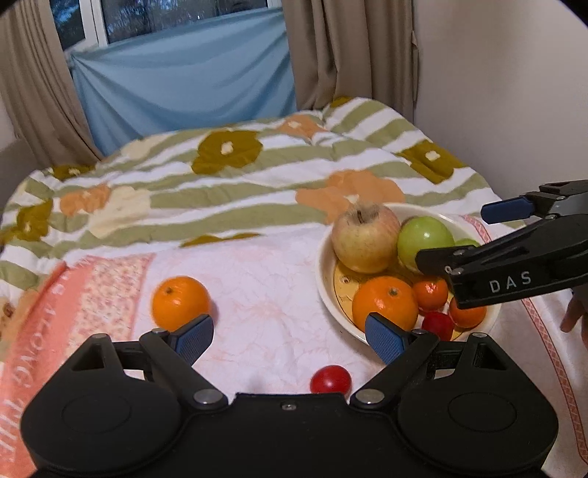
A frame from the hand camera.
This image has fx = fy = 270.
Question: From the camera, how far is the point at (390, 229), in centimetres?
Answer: 24.1 centimetres

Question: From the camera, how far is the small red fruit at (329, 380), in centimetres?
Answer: 19.1 centimetres

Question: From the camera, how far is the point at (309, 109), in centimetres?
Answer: 116.7 centimetres

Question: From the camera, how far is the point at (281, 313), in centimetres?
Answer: 26.3 centimetres

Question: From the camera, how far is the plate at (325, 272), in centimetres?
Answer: 26.6 centimetres

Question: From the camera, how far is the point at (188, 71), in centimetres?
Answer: 107.4 centimetres

